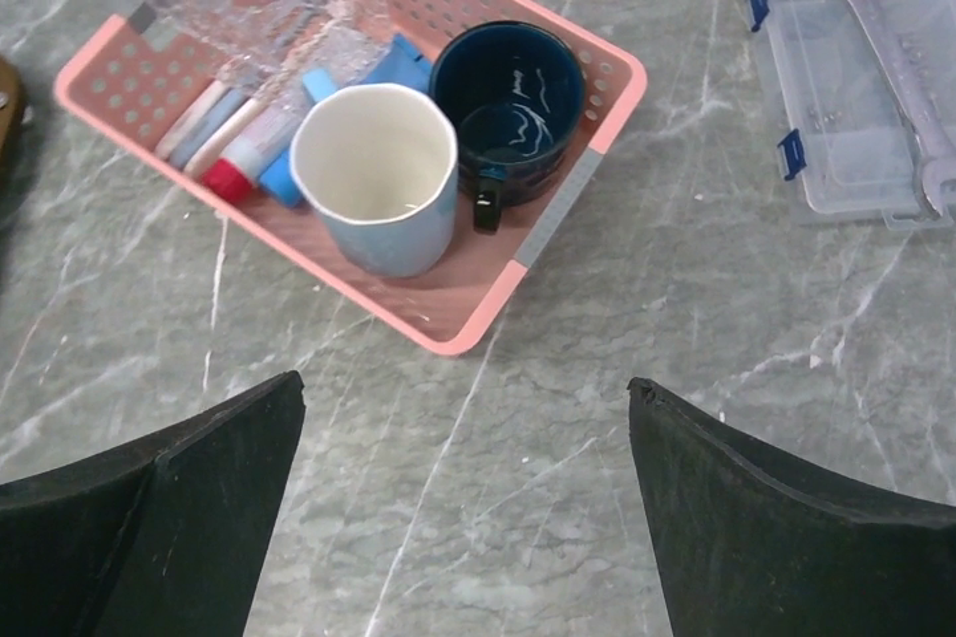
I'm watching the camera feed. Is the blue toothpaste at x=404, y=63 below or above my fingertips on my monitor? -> In the photo, the blue toothpaste at x=404, y=63 is above the fingertips.
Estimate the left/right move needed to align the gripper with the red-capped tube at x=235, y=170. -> The off-center distance of the red-capped tube at x=235, y=170 from the gripper centerline is 15.8 centimeters left.
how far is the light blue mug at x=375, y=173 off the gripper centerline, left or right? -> Measured left/right from the fingertips, the light blue mug at x=375, y=173 sits 5.6 centimeters left.
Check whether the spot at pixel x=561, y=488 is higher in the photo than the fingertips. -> No.
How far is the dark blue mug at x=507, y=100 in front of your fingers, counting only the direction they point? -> Along the tool axis, the dark blue mug at x=507, y=100 sits beyond the tool tip by 28.2 centimeters.
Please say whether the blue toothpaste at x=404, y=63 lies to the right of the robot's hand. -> no
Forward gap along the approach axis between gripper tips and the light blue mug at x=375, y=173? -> The approach-axis offset between the TCP and the light blue mug at x=375, y=173 is 18.8 centimeters.
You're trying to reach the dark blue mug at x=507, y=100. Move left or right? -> Horizontally, the dark blue mug at x=507, y=100 is offset from the gripper to the right.
